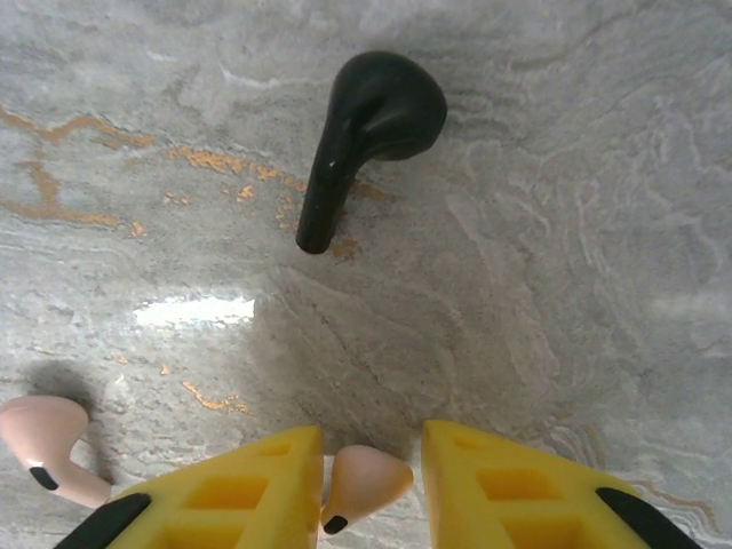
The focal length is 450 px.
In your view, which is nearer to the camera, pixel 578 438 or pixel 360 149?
pixel 360 149

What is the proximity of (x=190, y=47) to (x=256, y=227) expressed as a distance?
1.17 inches

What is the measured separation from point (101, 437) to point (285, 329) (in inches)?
2.16

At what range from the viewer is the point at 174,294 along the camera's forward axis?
8.5 centimetres

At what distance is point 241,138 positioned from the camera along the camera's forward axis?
0.239ft

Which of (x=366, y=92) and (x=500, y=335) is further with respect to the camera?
(x=500, y=335)

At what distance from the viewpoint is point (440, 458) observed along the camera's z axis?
0.076m

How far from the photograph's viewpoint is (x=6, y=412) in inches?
3.62

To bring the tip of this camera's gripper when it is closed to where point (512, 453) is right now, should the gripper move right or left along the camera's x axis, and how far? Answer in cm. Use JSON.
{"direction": "right", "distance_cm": 2.3}

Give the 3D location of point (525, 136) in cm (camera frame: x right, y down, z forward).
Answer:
(2.4, -2.1, 6.9)

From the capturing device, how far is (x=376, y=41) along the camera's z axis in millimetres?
66

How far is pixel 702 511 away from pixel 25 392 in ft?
0.492

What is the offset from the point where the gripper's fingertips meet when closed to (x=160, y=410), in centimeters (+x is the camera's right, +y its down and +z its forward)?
(-4.6, -0.6, 0.4)

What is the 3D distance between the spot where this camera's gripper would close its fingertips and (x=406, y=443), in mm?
7

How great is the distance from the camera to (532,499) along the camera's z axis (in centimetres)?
7.2

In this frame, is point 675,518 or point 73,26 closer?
point 73,26

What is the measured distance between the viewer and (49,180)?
79mm

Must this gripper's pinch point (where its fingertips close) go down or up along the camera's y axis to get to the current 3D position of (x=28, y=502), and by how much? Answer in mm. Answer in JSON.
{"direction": "down", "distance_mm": 23}

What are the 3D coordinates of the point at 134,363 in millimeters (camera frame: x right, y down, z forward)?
(-49, 18, 93)

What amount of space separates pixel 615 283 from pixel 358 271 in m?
0.045

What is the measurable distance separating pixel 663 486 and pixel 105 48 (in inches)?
5.23

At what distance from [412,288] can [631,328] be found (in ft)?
0.132

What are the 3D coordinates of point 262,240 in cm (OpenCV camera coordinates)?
(-1.9, -0.6, 8.0)

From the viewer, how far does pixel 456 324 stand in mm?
83

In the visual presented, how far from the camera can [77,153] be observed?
0.250 ft
